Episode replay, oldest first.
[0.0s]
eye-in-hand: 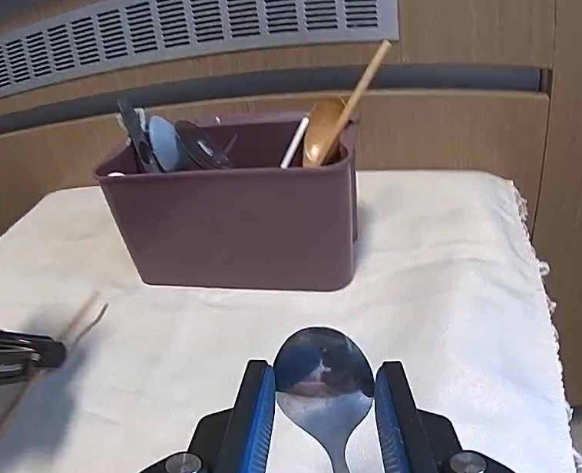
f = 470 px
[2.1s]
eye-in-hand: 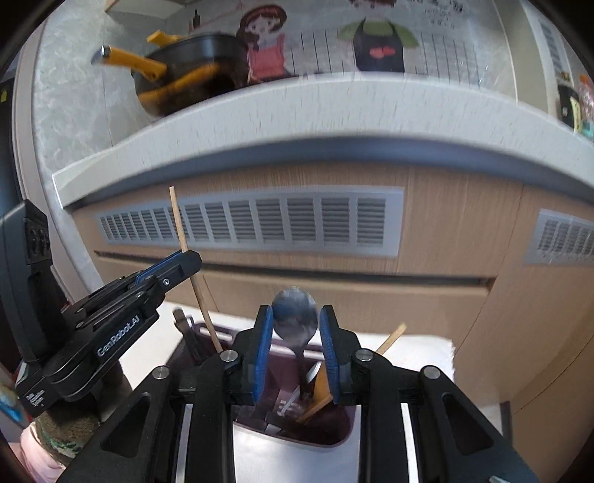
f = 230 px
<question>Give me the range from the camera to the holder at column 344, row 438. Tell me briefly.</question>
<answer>About 4.9 in.</answer>
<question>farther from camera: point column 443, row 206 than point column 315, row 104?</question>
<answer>yes</answer>
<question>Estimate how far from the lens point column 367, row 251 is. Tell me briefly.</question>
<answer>About 9.8 in from the camera.</answer>
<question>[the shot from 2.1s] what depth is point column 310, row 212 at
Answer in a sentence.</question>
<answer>I'd say 9.6 in.</answer>
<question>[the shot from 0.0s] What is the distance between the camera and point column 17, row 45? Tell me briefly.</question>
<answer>Close to 18.6 in.</answer>
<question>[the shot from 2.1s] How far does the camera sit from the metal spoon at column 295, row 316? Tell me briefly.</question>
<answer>Depth: 4.8 in.</answer>
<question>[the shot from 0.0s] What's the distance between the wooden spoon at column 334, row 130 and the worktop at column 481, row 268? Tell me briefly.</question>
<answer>Close to 5.7 in.</answer>
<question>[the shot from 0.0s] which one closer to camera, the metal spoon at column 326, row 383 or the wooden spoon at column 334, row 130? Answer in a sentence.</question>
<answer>I'd say the metal spoon.</answer>
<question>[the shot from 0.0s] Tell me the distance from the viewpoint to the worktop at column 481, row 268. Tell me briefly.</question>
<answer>Approximately 12.7 in.</answer>
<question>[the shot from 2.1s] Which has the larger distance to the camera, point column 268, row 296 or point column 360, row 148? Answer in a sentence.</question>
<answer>It would be point column 268, row 296.</answer>
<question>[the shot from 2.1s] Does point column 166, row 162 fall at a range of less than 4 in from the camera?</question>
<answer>no</answer>
